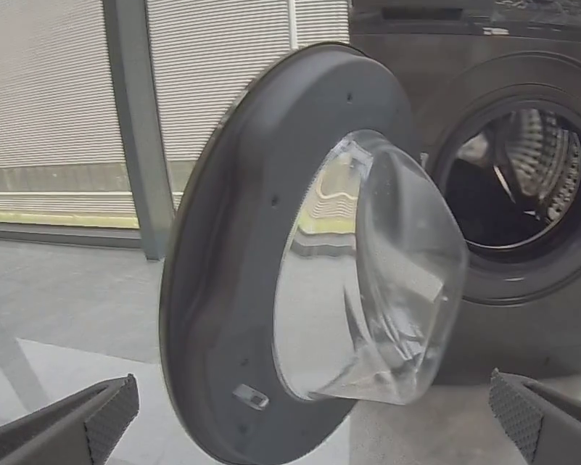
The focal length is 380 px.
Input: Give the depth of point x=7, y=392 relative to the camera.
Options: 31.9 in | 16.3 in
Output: 31.9 in
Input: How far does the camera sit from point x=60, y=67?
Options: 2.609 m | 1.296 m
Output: 1.296 m
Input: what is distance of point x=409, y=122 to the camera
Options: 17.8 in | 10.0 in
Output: 17.8 in
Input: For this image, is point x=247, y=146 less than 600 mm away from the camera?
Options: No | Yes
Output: Yes
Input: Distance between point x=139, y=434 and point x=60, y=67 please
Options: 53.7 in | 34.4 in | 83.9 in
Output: 53.7 in
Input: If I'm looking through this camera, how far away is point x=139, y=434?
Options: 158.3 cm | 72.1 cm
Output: 72.1 cm
